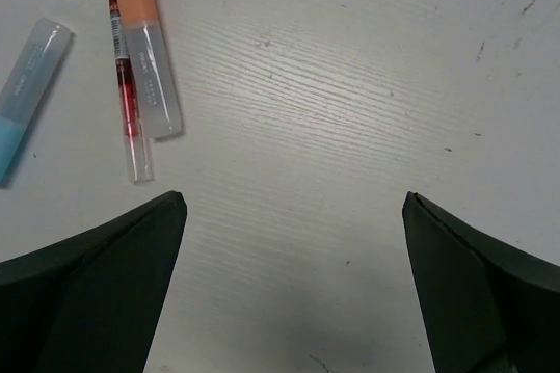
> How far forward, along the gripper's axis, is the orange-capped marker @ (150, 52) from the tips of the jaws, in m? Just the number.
0.140
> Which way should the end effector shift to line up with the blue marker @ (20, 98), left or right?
left
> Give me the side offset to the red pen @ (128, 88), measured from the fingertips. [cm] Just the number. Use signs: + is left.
11.8
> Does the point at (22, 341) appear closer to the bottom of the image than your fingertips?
yes
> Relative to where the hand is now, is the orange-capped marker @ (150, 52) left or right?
left
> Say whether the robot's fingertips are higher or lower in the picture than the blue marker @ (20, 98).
lower
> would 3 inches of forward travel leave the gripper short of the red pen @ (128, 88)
yes
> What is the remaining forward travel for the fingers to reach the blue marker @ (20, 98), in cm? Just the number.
11.6
